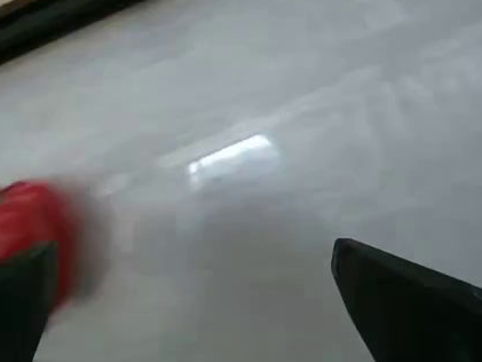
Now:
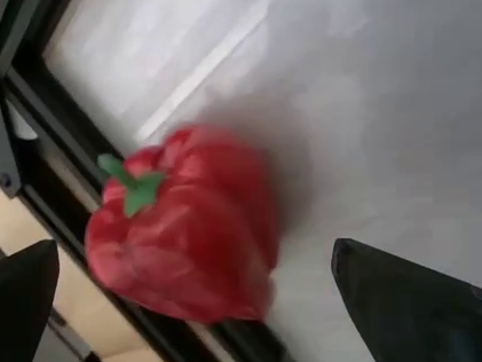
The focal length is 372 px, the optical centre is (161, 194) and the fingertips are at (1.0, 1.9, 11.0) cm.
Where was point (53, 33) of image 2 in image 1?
out of view
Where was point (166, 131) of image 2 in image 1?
[16, 182]
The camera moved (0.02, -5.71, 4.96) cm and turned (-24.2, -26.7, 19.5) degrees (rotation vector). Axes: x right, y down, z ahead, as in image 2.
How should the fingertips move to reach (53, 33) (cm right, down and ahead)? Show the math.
In image 1: out of view, so can't triangulate
Estimated depth ≈ 18.5 cm
Right of the camera = (x − centre x) × depth ÷ focal length = (53 − 161) × 18.5 ÷ 372 = -5.4 cm
Down from the camera = (y − centre y) × depth ÷ focal length = (33 − 194) × 18.5 ÷ 372 = -8.0 cm
Offset = (right, down, depth) − fingertips = (-5.4, -8.0, 18.5) − (1.0, 1.9, 11.0) = (-6.4, -9.9, 7.5) cm
Between the fingers? no
